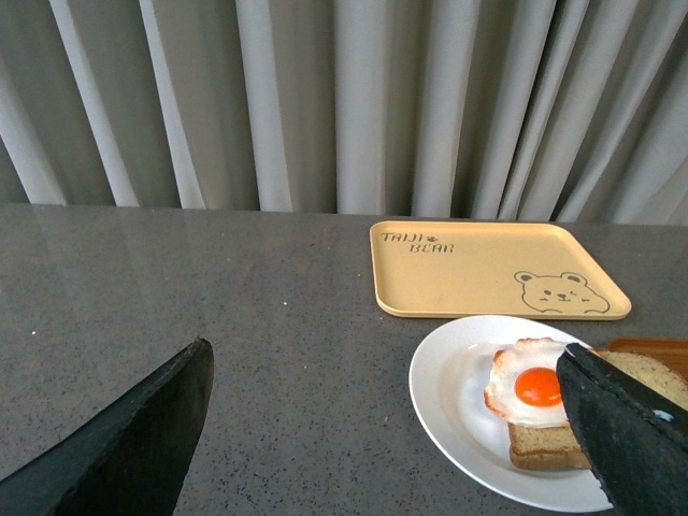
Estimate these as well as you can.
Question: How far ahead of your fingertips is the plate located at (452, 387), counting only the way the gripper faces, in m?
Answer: Approx. 0.206 meters.

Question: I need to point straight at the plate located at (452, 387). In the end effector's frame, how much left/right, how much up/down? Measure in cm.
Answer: 9.1 centimeters right, 22.5 centimeters down.

